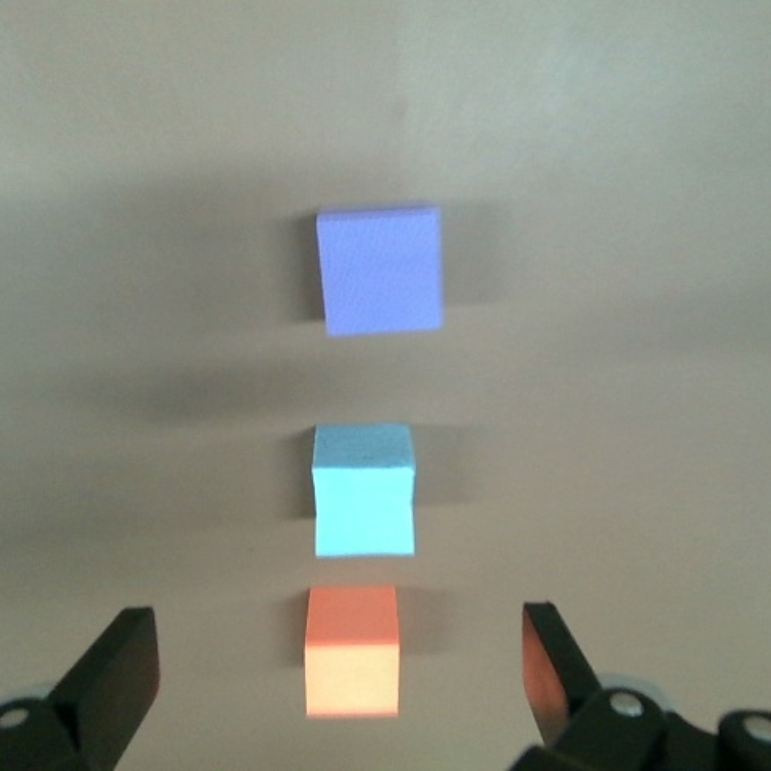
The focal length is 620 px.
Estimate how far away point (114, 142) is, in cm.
33.1
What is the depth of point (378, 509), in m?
0.352
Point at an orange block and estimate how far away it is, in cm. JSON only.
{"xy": [349, 651], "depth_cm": 39.7}
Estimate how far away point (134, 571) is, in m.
0.437
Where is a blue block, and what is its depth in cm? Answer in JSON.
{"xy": [363, 490], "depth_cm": 34.8}
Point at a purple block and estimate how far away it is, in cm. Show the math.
Pixel: (378, 267)
Edge pixels: (377, 210), (384, 333)
Size in the image = √((384 - 377)² + (333 - 210)²) = 123 px
Actual size ≈ 6.1 cm
Depth = focal length × actual size / size in the image = 620 × 6.1 / 123 = 30.7 cm
